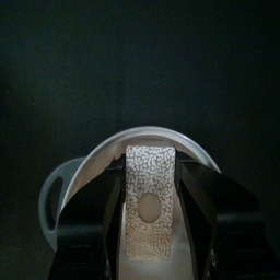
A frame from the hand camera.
Operator: does the speckled strip at <147, 175> sit closer to the lens than the spot at pixel <89, 208> does
Robot: No
Operator: Figure out whether the spot at pixel <130, 167> or the spot at pixel <180, 227> is nearer the camera.
Robot: spot at pixel <130, 167>
Operator: Can you tell how far the spot at pixel <278, 57> is from the camera in inches? Number only.
Robot: 5.8
